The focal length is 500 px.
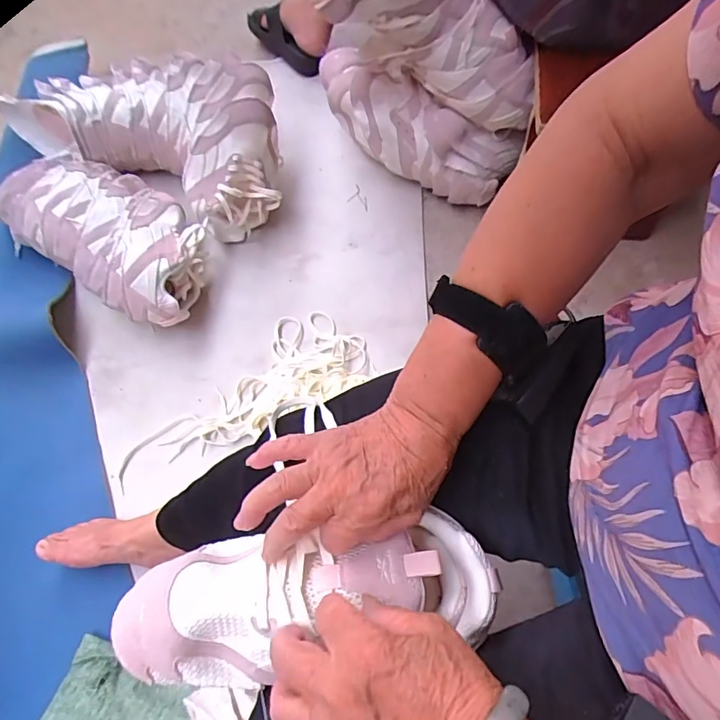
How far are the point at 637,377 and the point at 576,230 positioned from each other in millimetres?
92

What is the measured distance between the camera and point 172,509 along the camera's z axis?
0.599 meters

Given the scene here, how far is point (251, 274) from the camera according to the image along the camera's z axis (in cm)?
85.6

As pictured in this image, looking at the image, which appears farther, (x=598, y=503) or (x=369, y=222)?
(x=369, y=222)

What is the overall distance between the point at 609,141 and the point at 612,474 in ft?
0.585

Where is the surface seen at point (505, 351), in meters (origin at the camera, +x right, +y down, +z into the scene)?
(0.087, -0.005, 0.301)

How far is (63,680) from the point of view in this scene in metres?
0.607

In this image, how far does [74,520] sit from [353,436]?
0.598 meters

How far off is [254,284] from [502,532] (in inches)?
24.34

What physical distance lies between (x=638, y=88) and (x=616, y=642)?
289 mm

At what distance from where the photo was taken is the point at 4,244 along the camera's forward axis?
82.8cm

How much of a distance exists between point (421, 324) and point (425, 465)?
1.706 feet

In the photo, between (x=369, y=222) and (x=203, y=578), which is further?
(x=369, y=222)

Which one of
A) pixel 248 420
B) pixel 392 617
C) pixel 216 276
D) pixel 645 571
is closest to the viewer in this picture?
pixel 645 571

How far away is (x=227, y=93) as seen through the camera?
2.544 feet

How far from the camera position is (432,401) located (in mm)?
307

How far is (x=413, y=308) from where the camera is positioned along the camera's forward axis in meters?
0.820

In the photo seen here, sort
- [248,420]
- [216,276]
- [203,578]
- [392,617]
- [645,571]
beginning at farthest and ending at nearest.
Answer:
[216,276] → [248,420] → [203,578] → [392,617] → [645,571]

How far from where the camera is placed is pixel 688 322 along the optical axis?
28.2 cm

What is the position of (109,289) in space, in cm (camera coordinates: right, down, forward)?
(-37.2, -10.5, 75.6)

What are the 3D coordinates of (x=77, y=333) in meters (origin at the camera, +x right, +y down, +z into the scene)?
(-0.454, -0.043, 0.816)

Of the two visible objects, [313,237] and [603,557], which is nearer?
[603,557]

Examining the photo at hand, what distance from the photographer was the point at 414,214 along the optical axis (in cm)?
90.3
